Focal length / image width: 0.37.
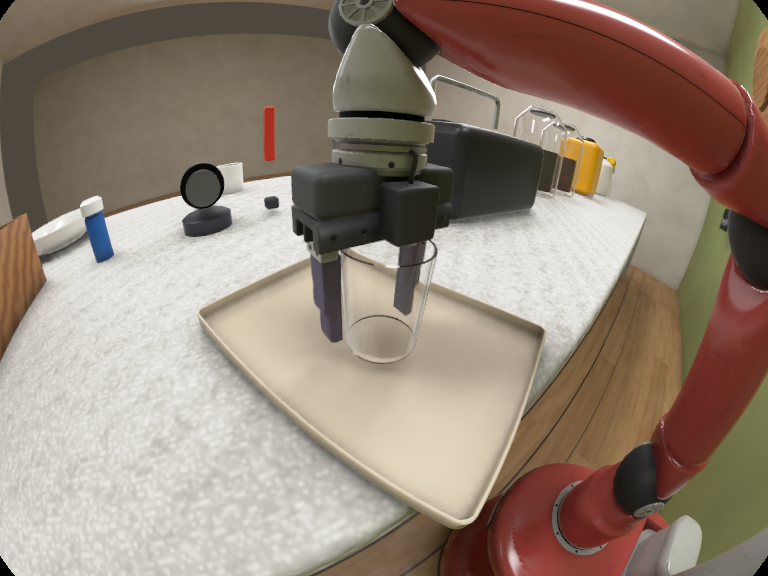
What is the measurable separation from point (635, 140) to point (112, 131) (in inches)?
334.23

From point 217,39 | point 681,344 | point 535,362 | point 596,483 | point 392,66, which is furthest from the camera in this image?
point 217,39

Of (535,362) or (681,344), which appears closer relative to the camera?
(535,362)

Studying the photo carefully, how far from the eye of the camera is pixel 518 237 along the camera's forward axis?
1.852 feet

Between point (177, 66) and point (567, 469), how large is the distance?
6.95m

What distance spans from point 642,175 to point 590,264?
364.3 cm

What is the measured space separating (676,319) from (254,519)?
132.37 inches

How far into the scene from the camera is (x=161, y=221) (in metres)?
0.55

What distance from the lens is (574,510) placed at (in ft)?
0.95

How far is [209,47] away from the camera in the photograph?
3340mm

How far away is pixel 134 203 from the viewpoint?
13.005ft

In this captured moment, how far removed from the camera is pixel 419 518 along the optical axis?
0.68 meters

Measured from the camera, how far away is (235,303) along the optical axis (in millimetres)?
286

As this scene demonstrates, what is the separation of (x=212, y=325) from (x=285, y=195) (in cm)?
57.7

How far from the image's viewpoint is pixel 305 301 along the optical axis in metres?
0.30

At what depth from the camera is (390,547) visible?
23.18 inches

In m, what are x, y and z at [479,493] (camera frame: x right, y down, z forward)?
(0.059, 0.127, 0.135)

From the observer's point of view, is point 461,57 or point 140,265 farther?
point 140,265

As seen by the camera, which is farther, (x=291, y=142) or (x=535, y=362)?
(x=291, y=142)

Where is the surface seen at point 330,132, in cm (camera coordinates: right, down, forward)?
(-3.3, -9.5, 15.3)

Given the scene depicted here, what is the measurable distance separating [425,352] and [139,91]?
21.667 feet

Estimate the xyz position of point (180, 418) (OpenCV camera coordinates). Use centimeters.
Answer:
(-15.9, 10.2, 16.4)

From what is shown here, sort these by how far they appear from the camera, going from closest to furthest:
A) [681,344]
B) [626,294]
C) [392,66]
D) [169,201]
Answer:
[392,66]
[169,201]
[681,344]
[626,294]
